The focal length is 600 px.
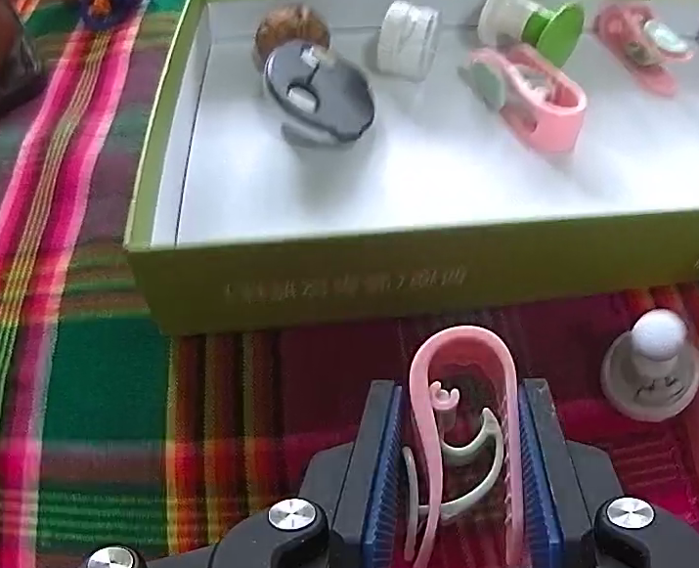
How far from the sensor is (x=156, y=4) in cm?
26.3

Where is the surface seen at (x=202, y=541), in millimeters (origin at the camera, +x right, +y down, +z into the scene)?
(-36, 60, 130)

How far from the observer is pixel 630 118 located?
210 millimetres

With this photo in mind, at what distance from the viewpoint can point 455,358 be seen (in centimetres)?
12.2

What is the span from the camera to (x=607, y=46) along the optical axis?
0.783 feet

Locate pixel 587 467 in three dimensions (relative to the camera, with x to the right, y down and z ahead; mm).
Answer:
(37, 30, 88)

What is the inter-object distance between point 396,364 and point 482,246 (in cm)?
3.9

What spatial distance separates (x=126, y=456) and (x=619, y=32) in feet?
0.81

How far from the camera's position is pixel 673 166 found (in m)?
0.20

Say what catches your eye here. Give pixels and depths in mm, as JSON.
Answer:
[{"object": "shallow green box", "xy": [457, 274], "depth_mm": 147}, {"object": "pink clip", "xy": [462, 421], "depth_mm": 120}, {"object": "green-and-white spool", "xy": [526, 21], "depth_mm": 211}]

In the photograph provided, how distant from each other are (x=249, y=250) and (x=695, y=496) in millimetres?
124

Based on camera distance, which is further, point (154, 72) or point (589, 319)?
point (154, 72)

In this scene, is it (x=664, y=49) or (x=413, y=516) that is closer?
(x=413, y=516)

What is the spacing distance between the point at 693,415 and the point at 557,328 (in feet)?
0.15

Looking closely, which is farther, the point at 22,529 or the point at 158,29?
the point at 158,29

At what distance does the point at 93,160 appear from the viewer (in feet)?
0.66

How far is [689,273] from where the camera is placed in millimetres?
159

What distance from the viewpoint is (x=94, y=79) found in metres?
0.23
